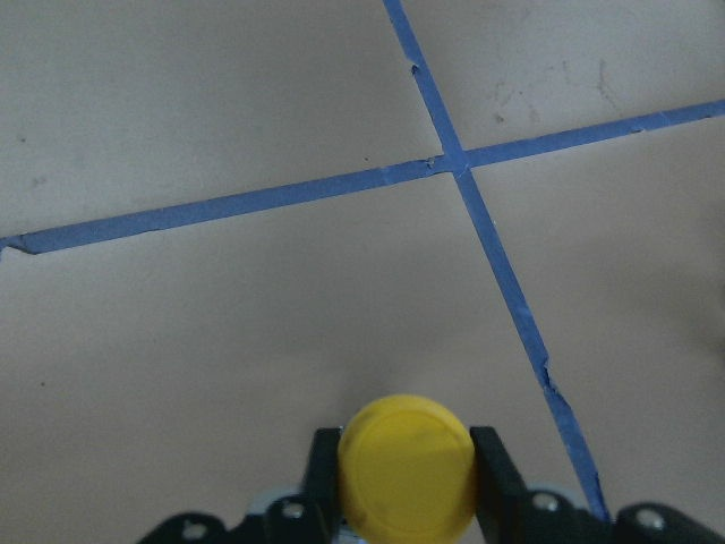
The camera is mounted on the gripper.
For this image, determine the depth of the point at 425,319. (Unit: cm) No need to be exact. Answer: approx. 23 cm
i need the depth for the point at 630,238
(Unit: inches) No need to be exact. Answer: approx. 11 in
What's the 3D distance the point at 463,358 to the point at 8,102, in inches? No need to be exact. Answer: approx. 9 in
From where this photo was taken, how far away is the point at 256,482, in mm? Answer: approx. 199 mm
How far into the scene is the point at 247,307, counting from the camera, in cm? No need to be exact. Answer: approx. 22 cm
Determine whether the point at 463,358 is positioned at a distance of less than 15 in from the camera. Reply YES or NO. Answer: YES
